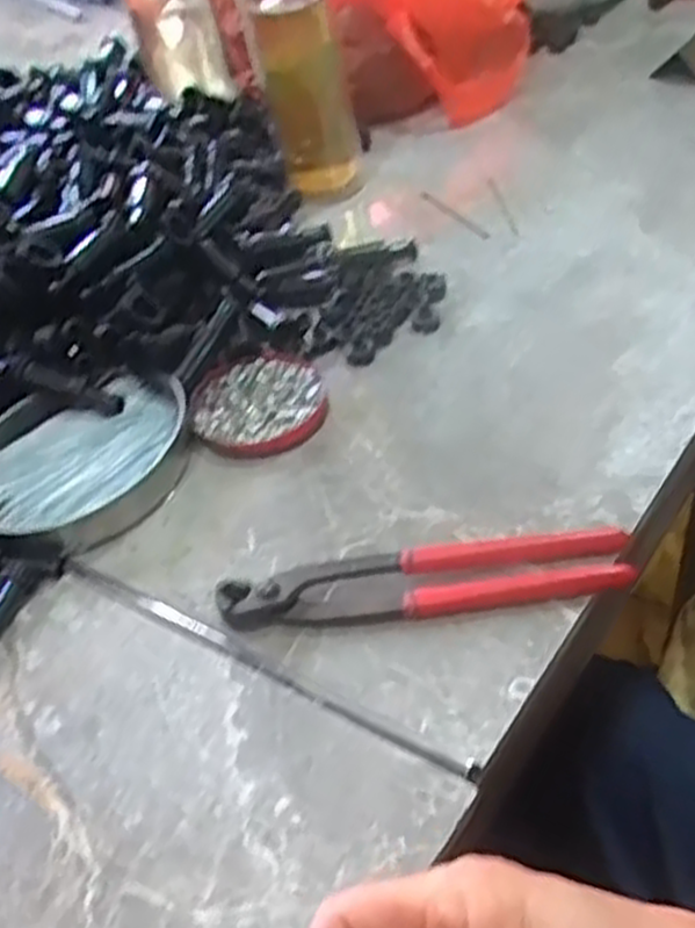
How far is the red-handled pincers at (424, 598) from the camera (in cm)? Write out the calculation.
Edges: (215, 604), (620, 551)
Real size ≈ 20.3 cm
Size in pixels = √((620 - 215)² + (604 - 551)²) = 408 px
Focal length ≈ 910 px
Distance = focal length × real size / size in pixels = 910 × 20.3 / 408 = 45.3 cm
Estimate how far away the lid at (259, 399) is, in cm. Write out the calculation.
Edges: (189, 406), (328, 406)
Real size ≈ 8.5 cm
Size in pixels = 328 - 189 = 139 px
Distance = focal length × real size / size in pixels = 910 × 8.5 / 139 = 55.6 cm
